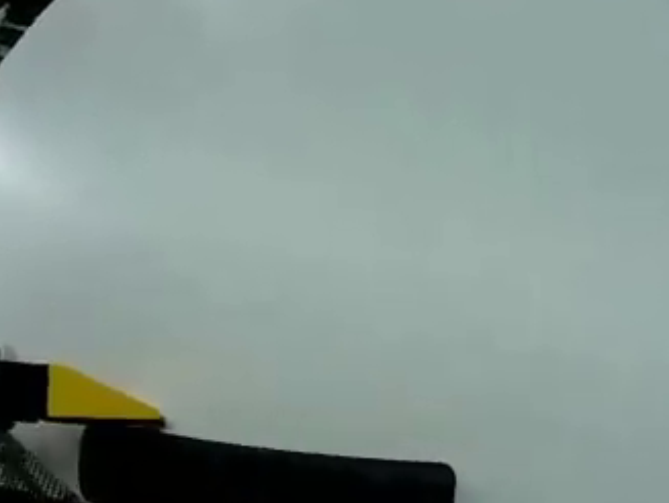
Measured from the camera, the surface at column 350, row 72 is 21.7 cm away.
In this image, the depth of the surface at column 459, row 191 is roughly 16.6 cm.
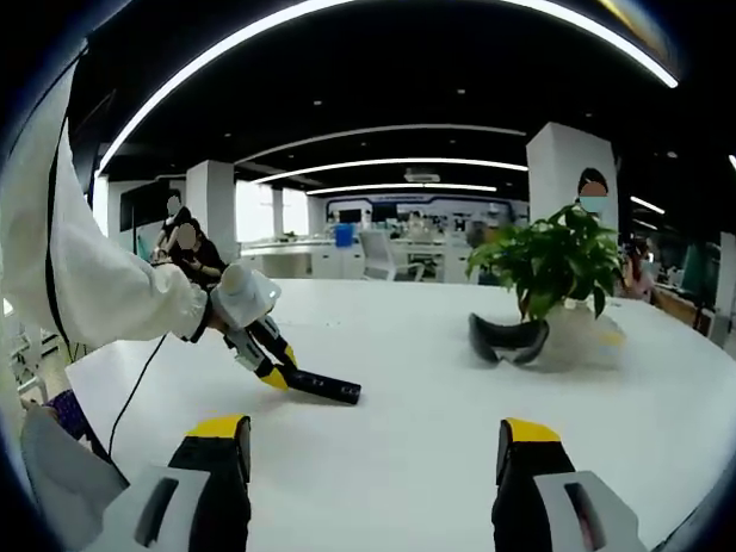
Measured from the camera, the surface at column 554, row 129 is 180.9 cm away.
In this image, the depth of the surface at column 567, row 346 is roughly 36.5 cm.
